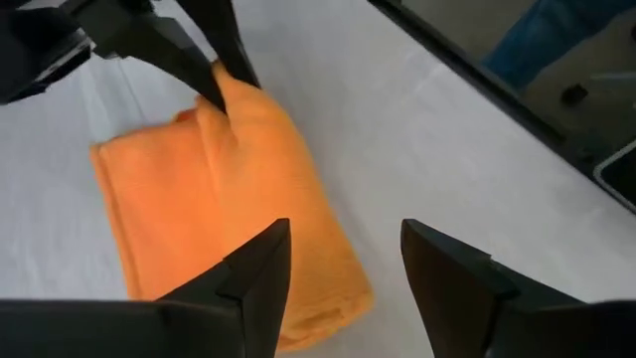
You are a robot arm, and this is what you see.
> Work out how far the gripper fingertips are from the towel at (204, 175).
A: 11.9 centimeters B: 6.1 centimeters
A
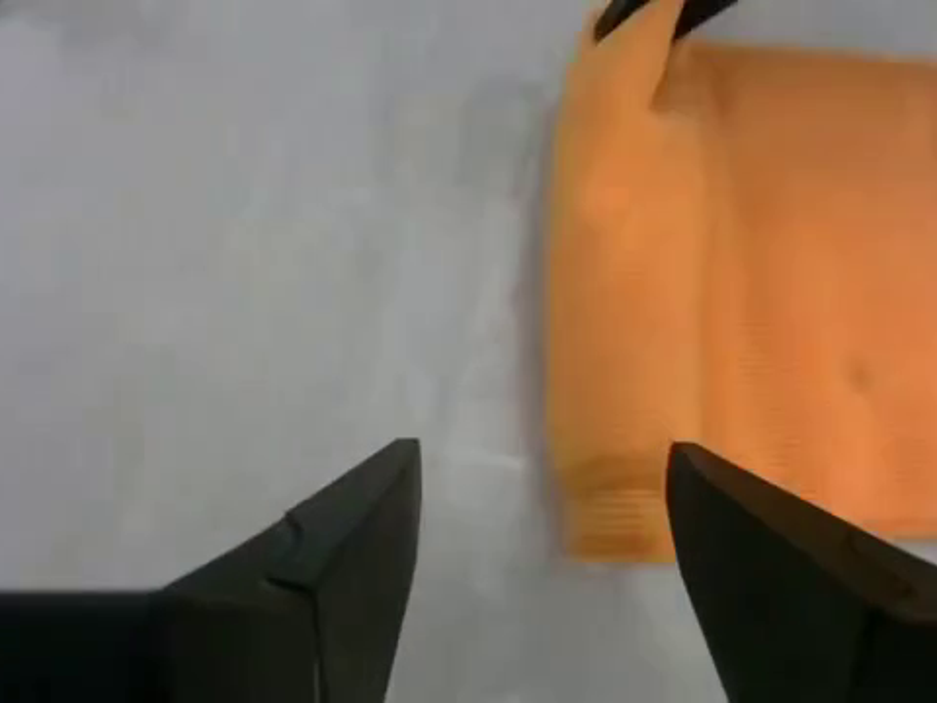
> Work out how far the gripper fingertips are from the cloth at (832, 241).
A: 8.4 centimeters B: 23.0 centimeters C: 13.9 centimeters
C
